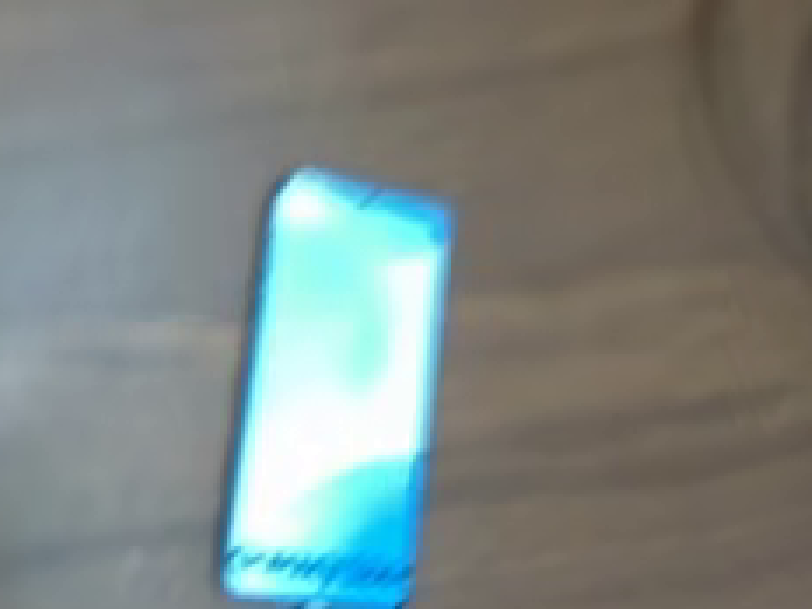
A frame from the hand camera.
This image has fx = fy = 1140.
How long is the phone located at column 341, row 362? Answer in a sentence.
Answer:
It's 6.4 in long.
